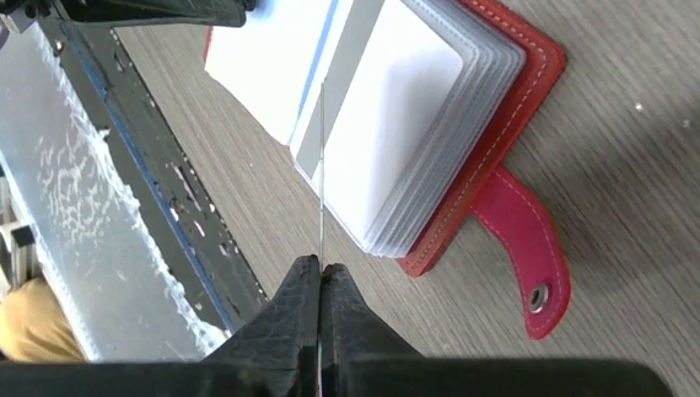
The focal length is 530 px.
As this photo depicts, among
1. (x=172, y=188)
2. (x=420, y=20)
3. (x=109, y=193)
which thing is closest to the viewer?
(x=420, y=20)

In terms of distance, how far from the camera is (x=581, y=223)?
160 mm

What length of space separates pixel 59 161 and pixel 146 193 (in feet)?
0.685

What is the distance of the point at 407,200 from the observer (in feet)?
0.613

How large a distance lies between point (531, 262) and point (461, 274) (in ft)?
0.133

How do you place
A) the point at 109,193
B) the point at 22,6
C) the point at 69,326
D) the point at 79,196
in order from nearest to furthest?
the point at 22,6
the point at 109,193
the point at 79,196
the point at 69,326

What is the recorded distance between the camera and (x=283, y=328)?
0.310 feet

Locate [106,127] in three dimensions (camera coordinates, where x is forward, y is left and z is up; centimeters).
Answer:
(40.5, 18.9, 5.5)

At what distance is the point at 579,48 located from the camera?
0.478 feet

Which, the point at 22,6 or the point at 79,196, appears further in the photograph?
the point at 79,196

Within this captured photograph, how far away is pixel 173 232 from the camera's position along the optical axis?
0.374 m

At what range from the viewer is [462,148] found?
0.557ft

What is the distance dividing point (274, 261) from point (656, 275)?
0.194 m

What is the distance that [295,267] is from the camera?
0.457 feet

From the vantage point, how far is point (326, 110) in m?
0.202

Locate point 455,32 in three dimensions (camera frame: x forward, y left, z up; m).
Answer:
(0.153, -0.030, 0.047)

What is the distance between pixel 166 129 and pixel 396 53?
0.219 metres

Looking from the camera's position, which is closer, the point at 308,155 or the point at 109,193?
the point at 308,155

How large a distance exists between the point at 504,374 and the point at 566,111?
13.5cm

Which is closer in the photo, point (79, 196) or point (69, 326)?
point (79, 196)

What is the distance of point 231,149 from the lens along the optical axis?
29.2cm

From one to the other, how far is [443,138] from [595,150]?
1.69 inches

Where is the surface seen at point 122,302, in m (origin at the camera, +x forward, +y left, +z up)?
(0.527, 0.231, -0.106)
